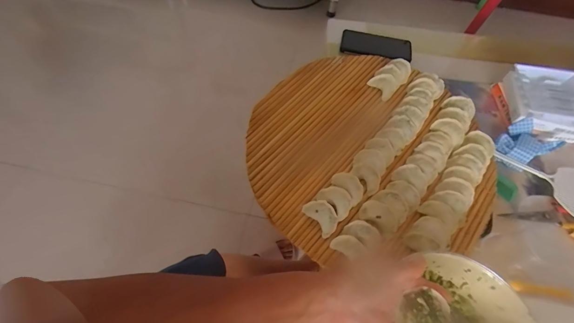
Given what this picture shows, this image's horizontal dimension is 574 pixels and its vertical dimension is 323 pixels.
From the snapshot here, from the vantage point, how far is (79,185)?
3.245 ft

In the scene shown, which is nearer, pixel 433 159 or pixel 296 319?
pixel 296 319

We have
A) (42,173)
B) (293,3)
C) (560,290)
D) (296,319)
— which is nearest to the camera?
(296,319)

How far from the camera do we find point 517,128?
1.826 ft

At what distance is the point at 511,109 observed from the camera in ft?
1.888

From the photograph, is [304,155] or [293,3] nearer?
[304,155]

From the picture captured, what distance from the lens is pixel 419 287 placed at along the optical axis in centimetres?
29.5

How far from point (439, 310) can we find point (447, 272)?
0.114 m

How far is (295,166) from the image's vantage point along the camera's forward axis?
1.575 feet

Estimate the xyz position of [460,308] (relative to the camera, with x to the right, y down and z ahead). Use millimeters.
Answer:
(232, 196, 385)

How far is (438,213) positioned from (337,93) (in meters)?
0.281

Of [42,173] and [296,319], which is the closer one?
[296,319]

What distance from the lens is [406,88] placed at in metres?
0.575

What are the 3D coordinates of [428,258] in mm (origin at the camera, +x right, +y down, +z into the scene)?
(183, 126, 374)

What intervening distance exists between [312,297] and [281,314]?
0.100 ft

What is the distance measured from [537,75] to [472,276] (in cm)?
48.3

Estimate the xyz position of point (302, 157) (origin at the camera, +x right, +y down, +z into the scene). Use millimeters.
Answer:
(26, -8, 493)

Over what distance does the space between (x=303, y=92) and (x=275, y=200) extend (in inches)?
8.84

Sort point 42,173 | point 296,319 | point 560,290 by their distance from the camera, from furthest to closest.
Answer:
point 42,173, point 560,290, point 296,319

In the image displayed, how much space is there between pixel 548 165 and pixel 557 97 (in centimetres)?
13.0

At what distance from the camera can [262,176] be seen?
1.533 ft

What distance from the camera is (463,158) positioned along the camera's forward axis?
0.481m

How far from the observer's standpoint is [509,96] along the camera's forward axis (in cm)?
59.5
